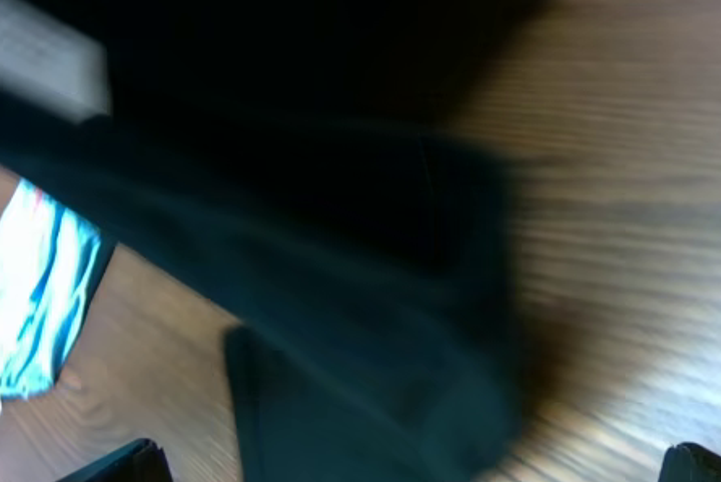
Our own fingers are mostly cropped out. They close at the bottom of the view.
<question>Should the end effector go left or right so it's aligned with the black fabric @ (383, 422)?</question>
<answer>left</answer>
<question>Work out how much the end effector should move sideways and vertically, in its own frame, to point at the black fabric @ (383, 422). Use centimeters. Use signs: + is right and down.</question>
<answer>(-1.8, 12.2)</answer>
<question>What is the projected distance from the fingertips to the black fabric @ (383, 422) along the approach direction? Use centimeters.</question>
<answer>15.9</answer>
